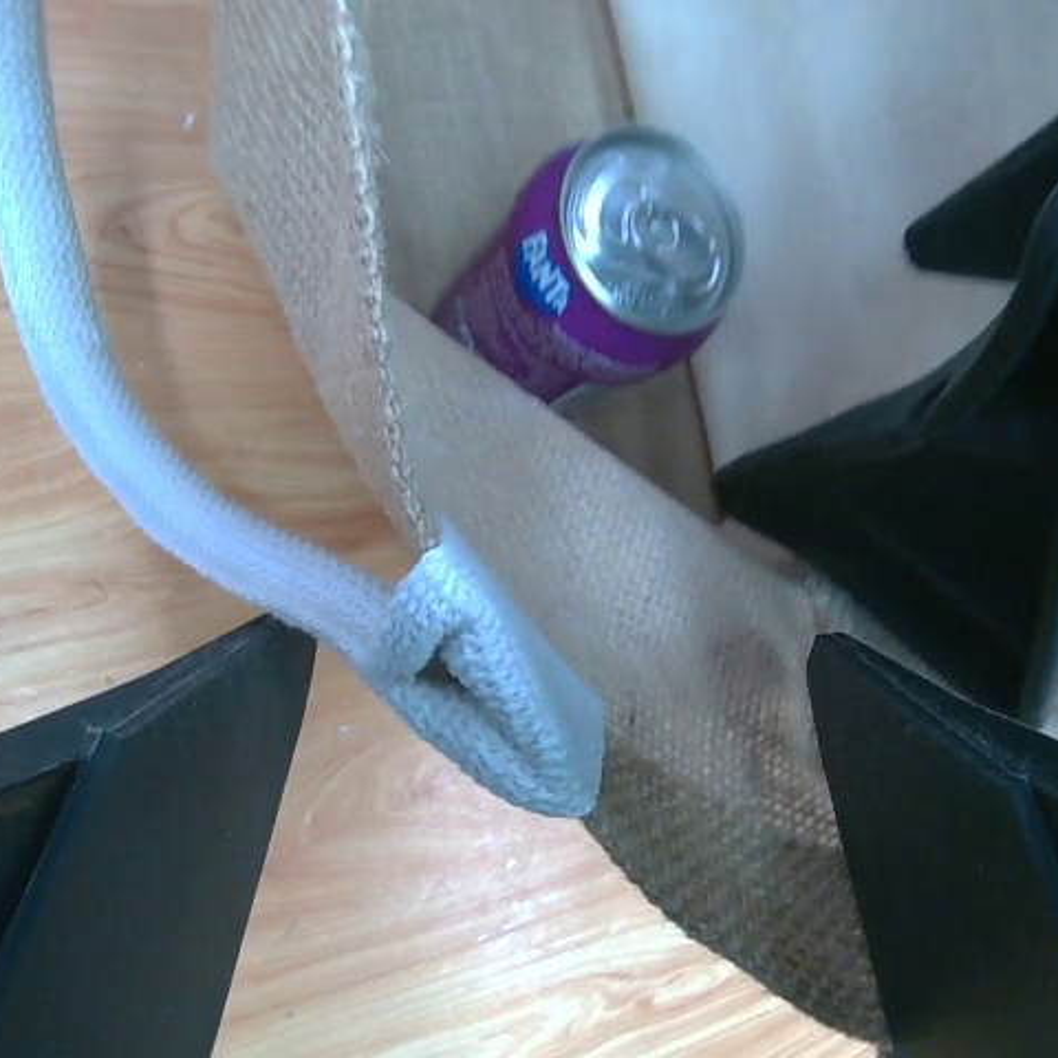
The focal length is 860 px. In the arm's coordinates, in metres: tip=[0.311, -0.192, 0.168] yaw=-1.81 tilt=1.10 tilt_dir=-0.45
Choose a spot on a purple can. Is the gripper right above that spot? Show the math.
Purple can: pixel (605, 281)
Spot straight below the gripper: (384, 667)
Gap right in the image ~ 0.026 m
Gap up in the image ~ 0.092 m
Image right, in the arm's axes = (cos(yaw), sin(yaw)) = (cos(-1.81), sin(-1.81)) = (-0.237, -0.972)
Image up, in the arm's axes = (-sin(yaw), cos(yaw)) = (0.972, -0.237)
Move = gap right * image right + gap up * image up = 0.026 * (-0.237, -0.972) + 0.092 * (0.972, -0.237) = (0.083, -0.047) m
New position = tip + move = (0.311, -0.192) + (0.083, -0.047) = (0.394, -0.239) m
Length of the move = sqrt(0.083**2 + (-0.047)**2) = 0.095 m
Lined up (within 0.02 m)? 0.095 >= 0.02, so no
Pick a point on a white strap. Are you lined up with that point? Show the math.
White strap: pixel (501, 706)
Spot straight below the gripper: (384, 667)
Gap right in the image ~ -0.019 m, after correcting for the viewing angle (in raw pixels, the point is right of the landing spot)
Gap up in the image ~ -0.011 m
Image right, in the arm's axes = (cos(yaw), sin(yaw)) = (cos(-1.81), sin(-1.81)) = (-0.237, -0.972)
Image up, in the arm's axes = (-sin(yaw), cos(yaw)) = (0.972, -0.237)
Move = gap right * image right + gap up * image up = -0.019 * (-0.237, -0.972) + (-0.011) * (0.972, -0.237) = (-0.006, 0.021) m
New position = tip + move = (0.311, -0.192) + (-0.006, 0.021) = (0.305, -0.171) m
Length of the move = sqrt((-0.006)**2 + 0.021**2) = 0.022 m
Lined up (within 0.02 m)? 0.022 >= 0.02, so no
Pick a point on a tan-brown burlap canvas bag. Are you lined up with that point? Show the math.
Tan-brown burlap canvas bag: pixel (384, 126)
Spot straight below the gripper: (384, 667)
Gap right in the image ~ -0.016 m
Gap up in the image ~ 0.191 m
Image right, in the arm's axes = (cos(yaw), sin(yaw)) = (cos(-1.81), sin(-1.81)) = (-0.237, -0.972)
Image up, in the arm's axes = (-sin(yaw), cos(yaw)) = (0.972, -0.237)
Move = gap right * image right + gap up * image up = -0.016 * (-0.237, -0.972) + 0.191 * (0.972, -0.237) = (0.189, -0.030) m
New position = tip + move = (0.311, -0.192) + (0.189, -0.030) = (0.500, -0.222) m
Length of the move = sqrt(0.189**2 + (-0.030)**2) = 0.191 m
Lined up (within 0.02 m)? 0.191 >= 0.02, so no
